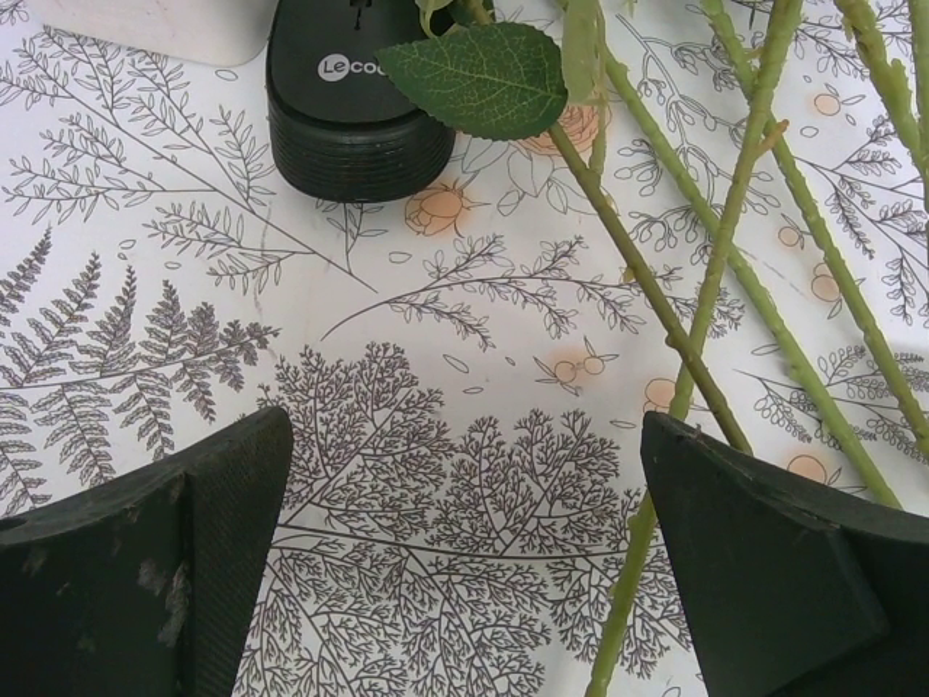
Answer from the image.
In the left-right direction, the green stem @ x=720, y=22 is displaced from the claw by 0.089 metres to the right.
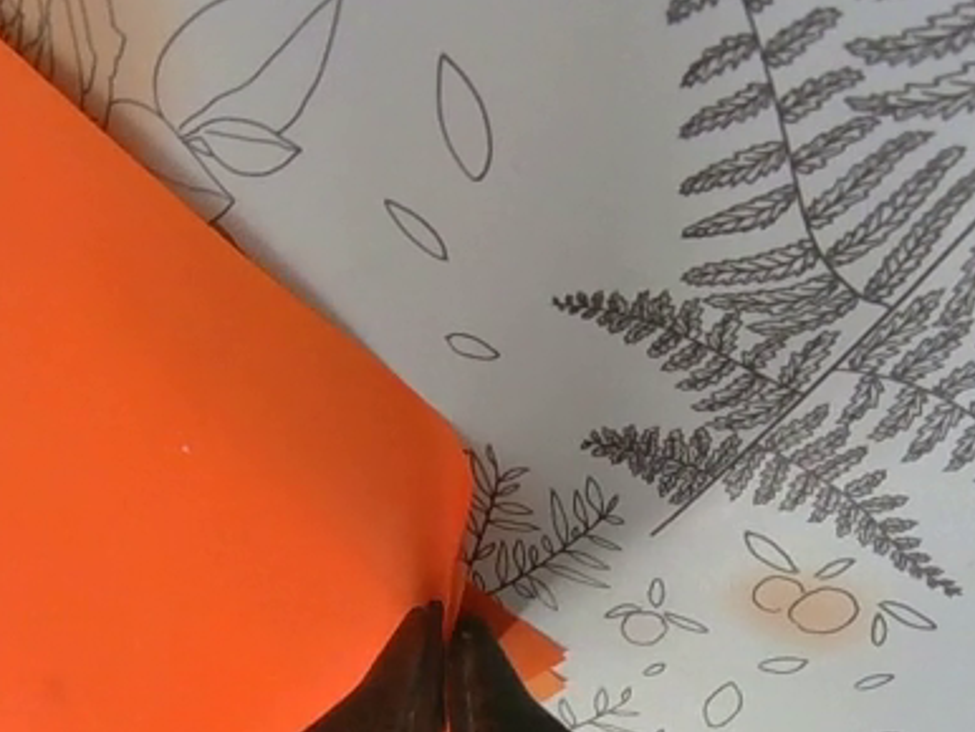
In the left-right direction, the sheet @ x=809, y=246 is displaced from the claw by 0.037 metres to the right.
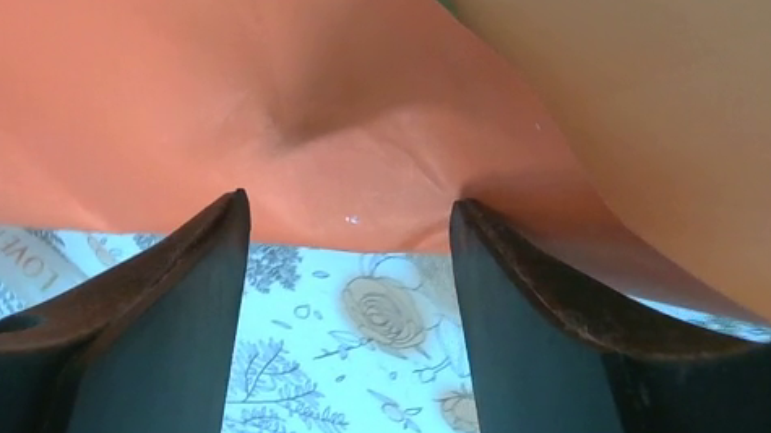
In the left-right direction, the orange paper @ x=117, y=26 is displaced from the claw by 0.061 metres to the left.
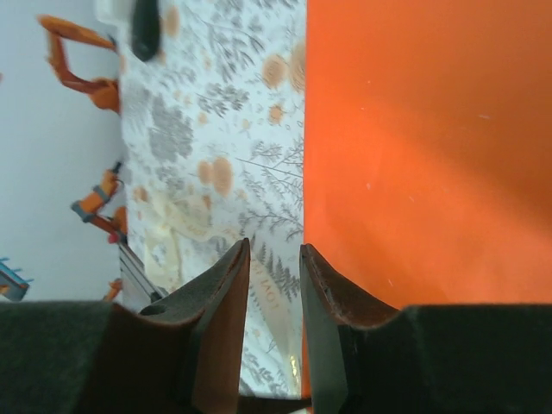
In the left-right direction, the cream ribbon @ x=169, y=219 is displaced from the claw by 0.147 metres to the left.
